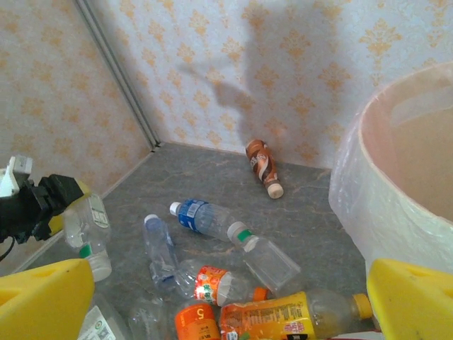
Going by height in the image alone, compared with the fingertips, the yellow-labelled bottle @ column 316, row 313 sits lower.
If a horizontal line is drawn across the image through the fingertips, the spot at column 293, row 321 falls below it.
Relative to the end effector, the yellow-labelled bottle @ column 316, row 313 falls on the right.
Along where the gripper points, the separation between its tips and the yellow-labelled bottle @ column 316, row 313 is 17 cm.
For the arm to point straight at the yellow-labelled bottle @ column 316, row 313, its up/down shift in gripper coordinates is 26 cm down.
